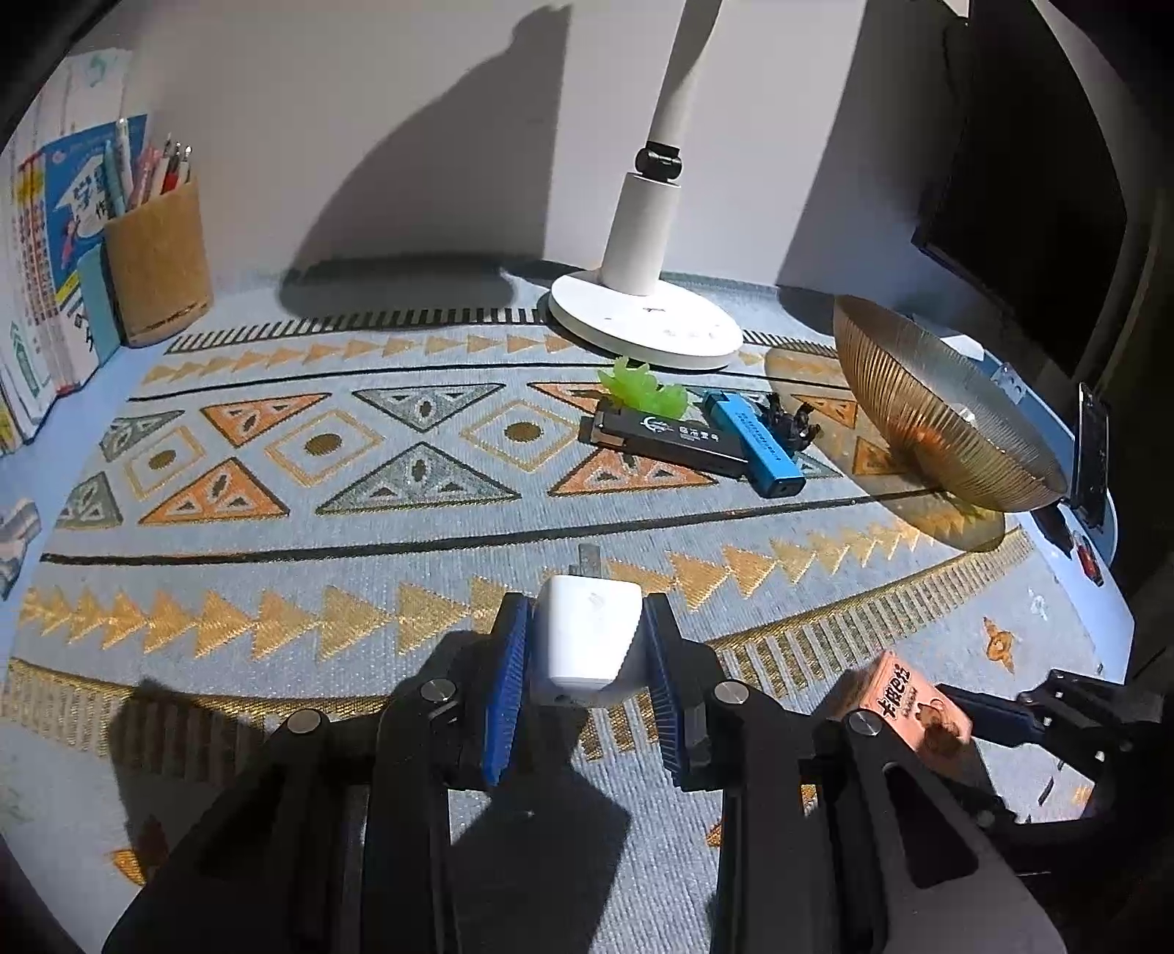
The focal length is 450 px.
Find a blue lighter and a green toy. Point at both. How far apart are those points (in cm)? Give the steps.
Blue lighter: pixel (772, 472), depth ≈ 21.5 cm
Green toy: pixel (633, 385), depth ≈ 23.7 cm
Difference across the image ≈ 8.3 cm
Depth difference = 23.7 − 21.5 = 2.2 cm
Total distance = √(difference across the image² + depth difference²) = √(8.3² + 2.2²) = 8.6 cm
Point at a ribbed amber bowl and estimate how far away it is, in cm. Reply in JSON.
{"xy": [939, 412], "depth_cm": 20.5}
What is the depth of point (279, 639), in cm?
12.1
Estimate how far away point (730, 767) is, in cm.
6.4
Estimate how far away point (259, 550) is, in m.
0.141
